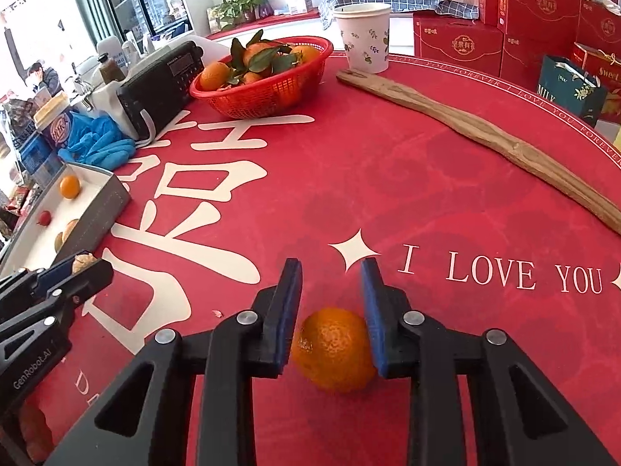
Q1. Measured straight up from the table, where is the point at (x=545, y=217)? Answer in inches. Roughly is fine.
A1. 0in

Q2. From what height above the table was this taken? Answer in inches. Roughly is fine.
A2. 5in

